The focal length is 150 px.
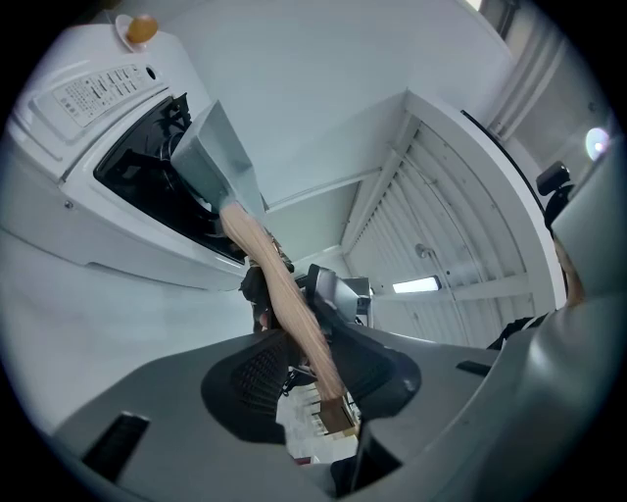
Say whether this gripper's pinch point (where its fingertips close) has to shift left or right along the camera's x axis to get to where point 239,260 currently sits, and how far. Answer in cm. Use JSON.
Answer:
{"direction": "left", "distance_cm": 12.8}

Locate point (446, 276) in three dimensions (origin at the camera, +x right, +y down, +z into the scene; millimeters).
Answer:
(1845, 365, 1653)

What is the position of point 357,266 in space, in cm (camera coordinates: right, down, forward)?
(157.6, 56.3, 531.1)

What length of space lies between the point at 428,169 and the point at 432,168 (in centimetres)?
6.0

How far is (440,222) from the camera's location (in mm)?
1520

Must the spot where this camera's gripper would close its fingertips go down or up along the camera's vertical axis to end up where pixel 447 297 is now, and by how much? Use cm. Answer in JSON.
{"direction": "down", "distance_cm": 55.0}

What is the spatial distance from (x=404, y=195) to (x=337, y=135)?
139.7cm

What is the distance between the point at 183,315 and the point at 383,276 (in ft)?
13.365

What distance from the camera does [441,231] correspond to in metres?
1.555

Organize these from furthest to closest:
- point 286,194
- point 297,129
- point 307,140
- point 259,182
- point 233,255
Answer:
1. point 286,194
2. point 259,182
3. point 307,140
4. point 297,129
5. point 233,255

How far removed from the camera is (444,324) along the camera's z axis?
73.83 inches

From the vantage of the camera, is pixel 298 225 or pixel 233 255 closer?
pixel 233 255

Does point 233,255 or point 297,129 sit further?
point 297,129

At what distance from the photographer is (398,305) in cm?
336.0

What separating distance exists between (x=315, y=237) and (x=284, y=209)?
67.78 inches

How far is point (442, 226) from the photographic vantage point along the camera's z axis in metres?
1.514

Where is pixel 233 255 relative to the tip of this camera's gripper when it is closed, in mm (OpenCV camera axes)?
(-134, -46, 104)

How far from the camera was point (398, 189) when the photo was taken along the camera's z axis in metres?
2.043

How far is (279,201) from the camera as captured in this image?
70.70 inches

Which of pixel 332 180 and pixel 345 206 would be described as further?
pixel 345 206

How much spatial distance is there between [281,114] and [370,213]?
103.55 inches

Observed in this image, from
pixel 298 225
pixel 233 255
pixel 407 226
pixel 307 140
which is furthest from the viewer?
pixel 298 225

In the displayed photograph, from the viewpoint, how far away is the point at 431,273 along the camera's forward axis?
1952mm

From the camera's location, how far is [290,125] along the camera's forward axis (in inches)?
38.46

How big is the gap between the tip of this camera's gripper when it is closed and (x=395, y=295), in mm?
3372

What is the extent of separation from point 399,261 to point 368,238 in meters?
1.165

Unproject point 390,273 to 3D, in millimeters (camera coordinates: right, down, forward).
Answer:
(1800, 524, 3258)
